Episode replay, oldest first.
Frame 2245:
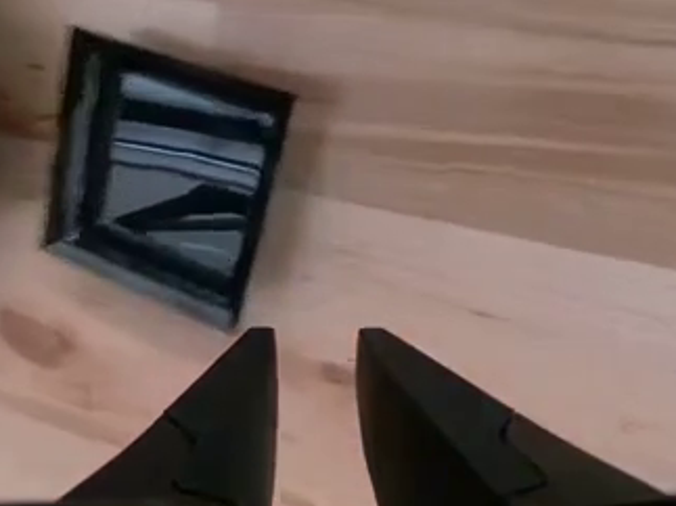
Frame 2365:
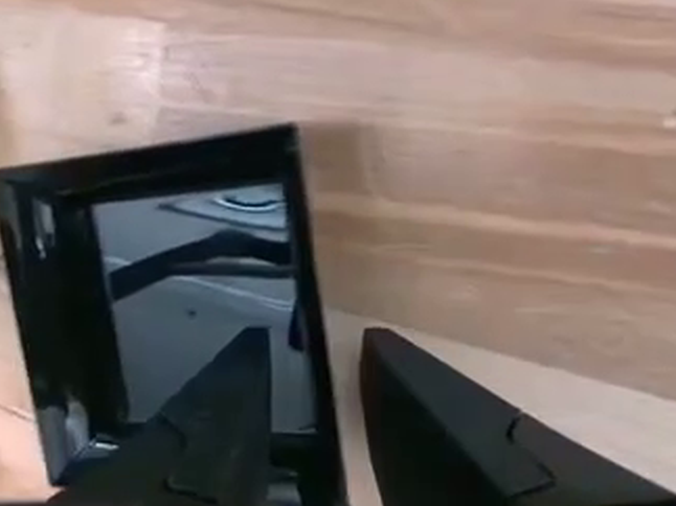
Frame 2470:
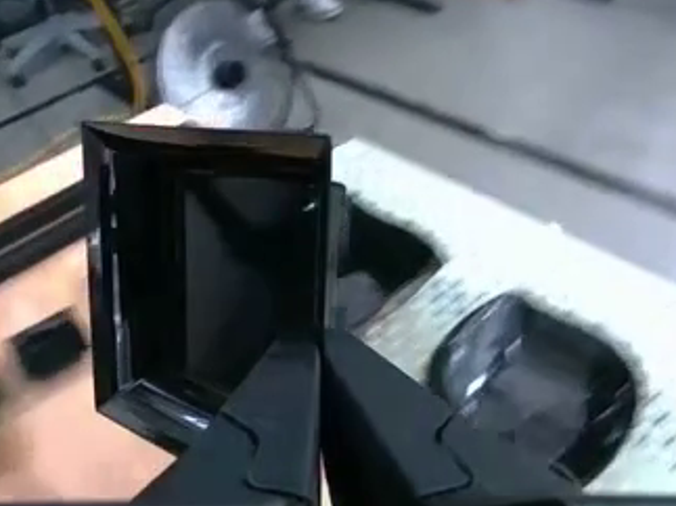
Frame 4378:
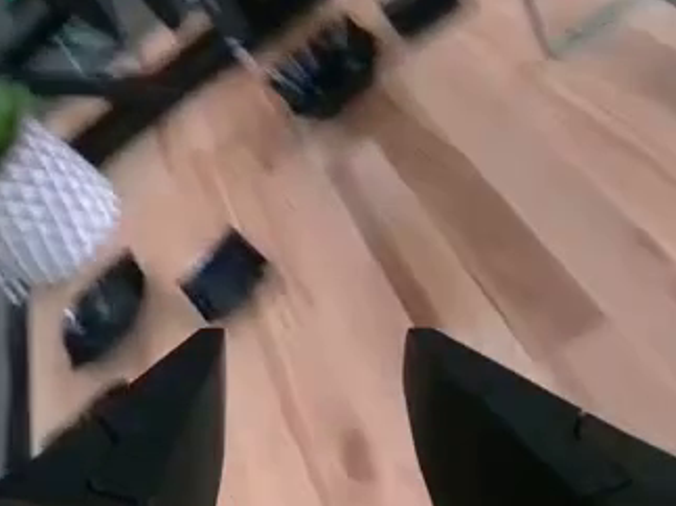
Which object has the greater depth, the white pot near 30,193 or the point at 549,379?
That's the white pot near 30,193.

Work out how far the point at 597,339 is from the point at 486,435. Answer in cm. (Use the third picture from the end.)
Best guess: 4 centimeters.

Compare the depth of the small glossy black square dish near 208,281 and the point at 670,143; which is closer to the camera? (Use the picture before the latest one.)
The small glossy black square dish near 208,281, by the look of it.

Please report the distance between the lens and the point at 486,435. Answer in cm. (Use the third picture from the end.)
It's about 7 centimeters away.

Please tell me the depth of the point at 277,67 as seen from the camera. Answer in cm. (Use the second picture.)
I'd estimate 11 centimeters.

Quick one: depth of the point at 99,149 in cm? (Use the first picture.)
That's 18 centimeters.

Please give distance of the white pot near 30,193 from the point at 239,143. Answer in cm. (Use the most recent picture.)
Close to 19 centimeters.

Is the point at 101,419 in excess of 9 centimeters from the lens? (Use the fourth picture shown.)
No

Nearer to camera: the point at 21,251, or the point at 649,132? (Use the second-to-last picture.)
Should be the point at 21,251.

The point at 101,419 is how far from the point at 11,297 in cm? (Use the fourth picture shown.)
Approximately 66 centimeters.

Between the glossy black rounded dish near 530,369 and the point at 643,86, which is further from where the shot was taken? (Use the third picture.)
The point at 643,86.

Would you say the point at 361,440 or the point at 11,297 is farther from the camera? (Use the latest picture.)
The point at 11,297 lies farther out.

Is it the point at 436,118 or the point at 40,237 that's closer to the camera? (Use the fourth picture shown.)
Pretty sure it's the point at 436,118.

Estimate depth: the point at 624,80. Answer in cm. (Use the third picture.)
Somewhere near 254 centimeters.

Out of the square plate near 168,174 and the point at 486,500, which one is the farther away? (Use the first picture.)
My answer is the square plate near 168,174.

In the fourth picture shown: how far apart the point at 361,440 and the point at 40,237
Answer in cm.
That's roughly 36 centimeters.

